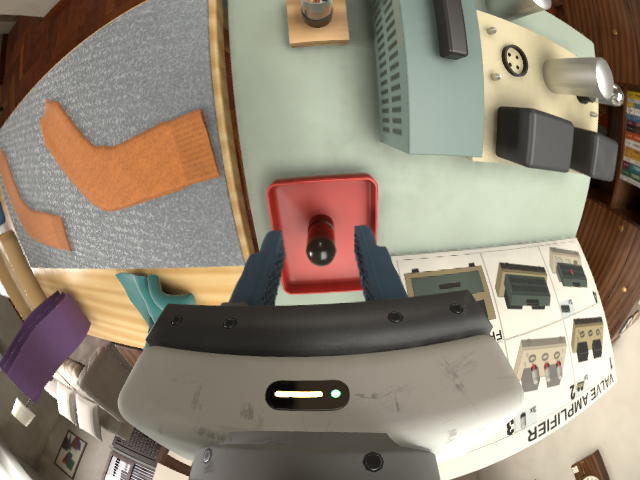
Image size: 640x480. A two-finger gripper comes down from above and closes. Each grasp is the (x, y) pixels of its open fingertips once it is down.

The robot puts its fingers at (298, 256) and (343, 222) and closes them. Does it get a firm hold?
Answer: Yes

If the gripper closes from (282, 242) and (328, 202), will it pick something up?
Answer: No

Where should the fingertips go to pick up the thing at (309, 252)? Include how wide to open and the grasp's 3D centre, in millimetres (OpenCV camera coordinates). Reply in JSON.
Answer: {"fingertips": [[296, 240], [345, 240]], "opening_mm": 50, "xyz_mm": [1, 0, 250]}

